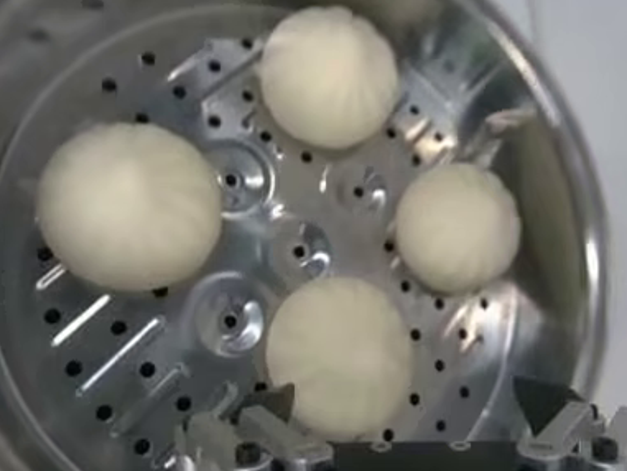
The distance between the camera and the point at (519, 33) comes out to twenty-nine centimetres.
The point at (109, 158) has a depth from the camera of twenty-three centimetres.
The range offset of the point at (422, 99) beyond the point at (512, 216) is four centimetres.
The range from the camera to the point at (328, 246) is thirty centimetres.
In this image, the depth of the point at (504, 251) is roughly twenty-eight centimetres.
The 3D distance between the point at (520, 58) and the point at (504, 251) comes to eleven centimetres.
